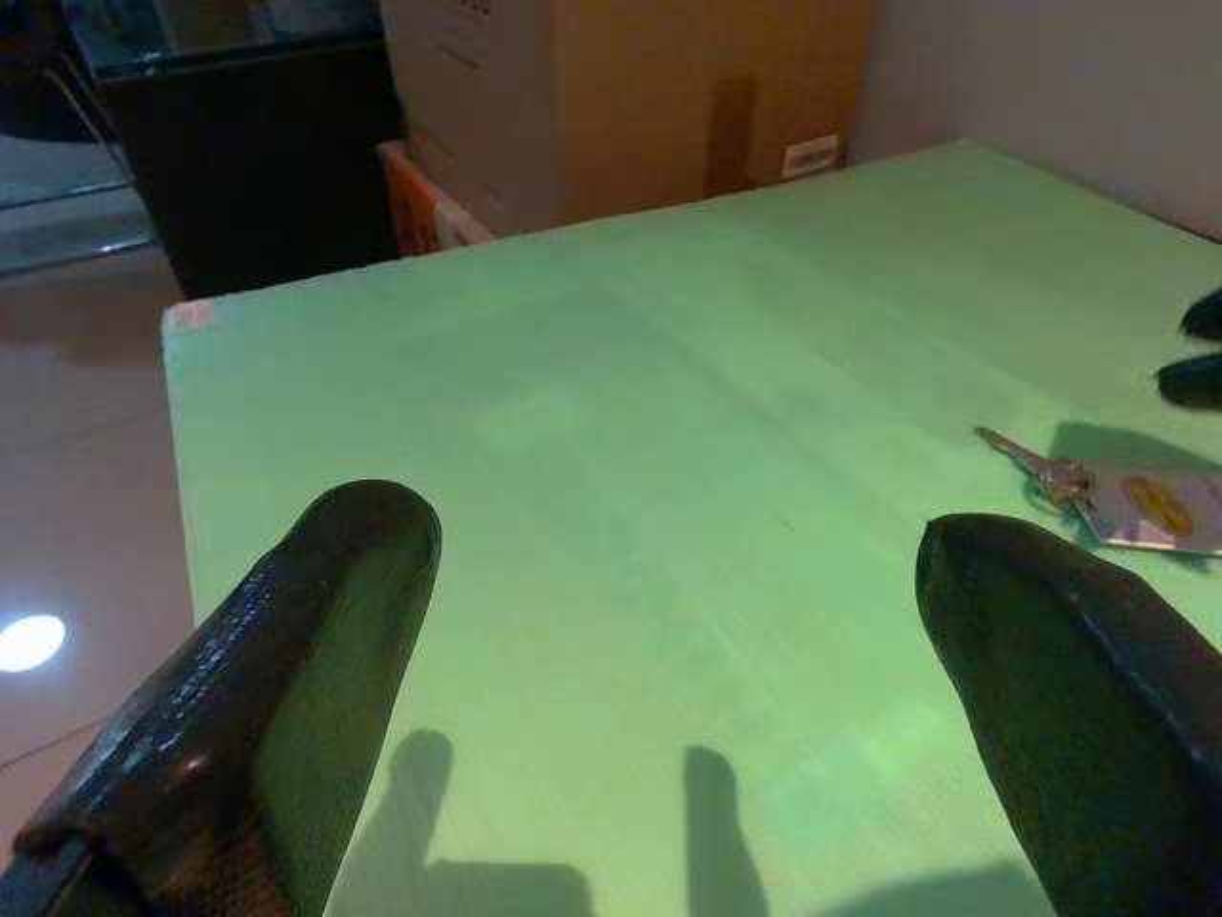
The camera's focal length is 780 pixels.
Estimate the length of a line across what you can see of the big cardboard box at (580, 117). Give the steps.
Actual size ≈ 42.5 cm
Edges: (405, 117), (852, 117)
Size in pixels = 852 - 405 = 447 px
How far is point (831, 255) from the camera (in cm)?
46.0
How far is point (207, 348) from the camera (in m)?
0.361
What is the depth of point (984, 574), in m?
0.086
